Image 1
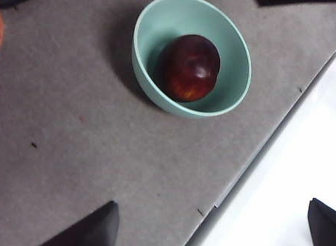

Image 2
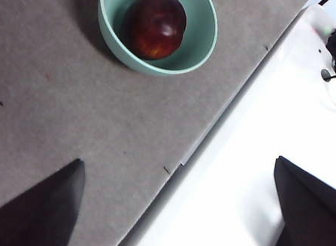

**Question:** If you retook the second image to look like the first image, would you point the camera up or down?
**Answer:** up

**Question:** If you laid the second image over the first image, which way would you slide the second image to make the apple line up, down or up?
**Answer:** down

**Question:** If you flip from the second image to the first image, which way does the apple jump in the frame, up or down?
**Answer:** down

